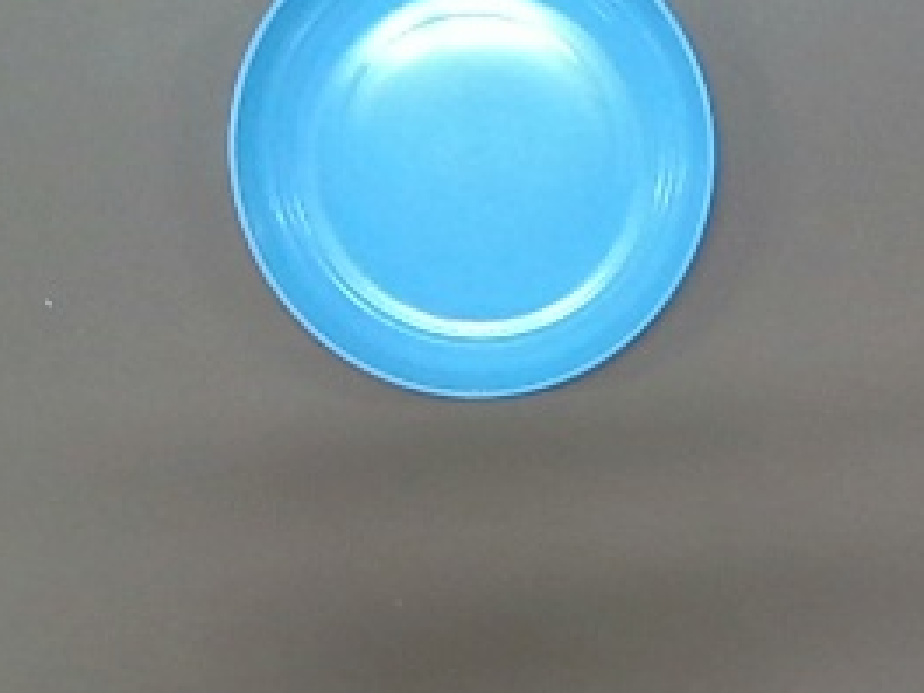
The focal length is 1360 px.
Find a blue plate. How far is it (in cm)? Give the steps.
Location: (470, 148)
Endpoints: (229, 150), (715, 150)
Apparent span = 715 - 229 = 486 px
Physical span ≈ 19.9 cm
Distance from the camera = focal length * physical span / apparent span = 1360 * 19.9 / 486 = 55.7 cm
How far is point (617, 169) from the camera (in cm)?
57.3
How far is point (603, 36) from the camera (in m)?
0.557
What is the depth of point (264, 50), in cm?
54.4
